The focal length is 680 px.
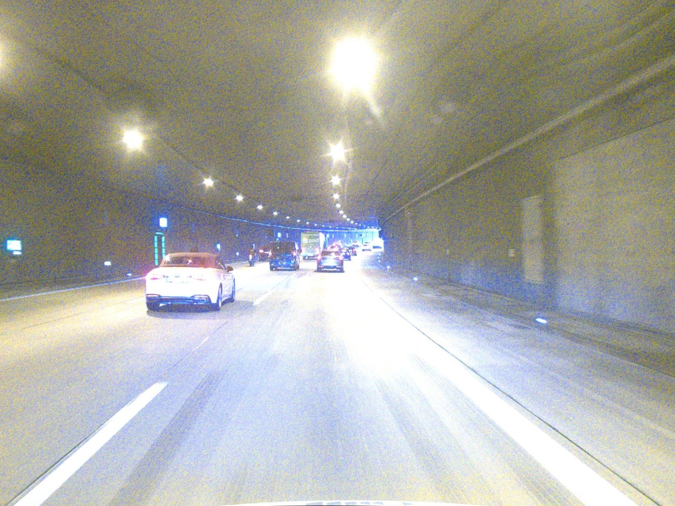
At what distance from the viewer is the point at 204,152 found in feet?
86.7

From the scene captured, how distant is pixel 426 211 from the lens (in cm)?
3589

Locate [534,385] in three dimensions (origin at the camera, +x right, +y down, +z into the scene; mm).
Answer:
(2334, 1496, 8150)

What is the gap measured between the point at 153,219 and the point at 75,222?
12912 mm

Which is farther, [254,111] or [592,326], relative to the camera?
[254,111]

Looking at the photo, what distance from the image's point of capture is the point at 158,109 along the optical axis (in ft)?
66.8

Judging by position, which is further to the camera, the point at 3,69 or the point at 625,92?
the point at 3,69

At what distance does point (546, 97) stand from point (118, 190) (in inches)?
1001

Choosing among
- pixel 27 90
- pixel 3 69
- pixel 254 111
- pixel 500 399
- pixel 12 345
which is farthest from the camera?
pixel 254 111

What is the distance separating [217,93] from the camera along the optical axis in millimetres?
19177

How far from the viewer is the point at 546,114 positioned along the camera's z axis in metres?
16.3

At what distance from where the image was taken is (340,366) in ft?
30.1

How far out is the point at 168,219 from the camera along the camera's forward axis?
151ft

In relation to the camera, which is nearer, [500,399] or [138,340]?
[500,399]

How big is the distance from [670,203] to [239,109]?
13973 millimetres

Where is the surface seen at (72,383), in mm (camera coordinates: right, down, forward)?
(-3000, 1414, 7665)

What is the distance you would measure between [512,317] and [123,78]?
11.1 m

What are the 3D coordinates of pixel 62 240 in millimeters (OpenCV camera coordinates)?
(-11325, -497, 27801)

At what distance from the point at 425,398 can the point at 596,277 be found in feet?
25.0

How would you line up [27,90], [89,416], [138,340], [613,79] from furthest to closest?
[27,90]
[613,79]
[138,340]
[89,416]

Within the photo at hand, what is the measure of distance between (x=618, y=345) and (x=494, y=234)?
10.8 m

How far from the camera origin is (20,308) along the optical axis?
16986 millimetres

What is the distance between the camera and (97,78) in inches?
678
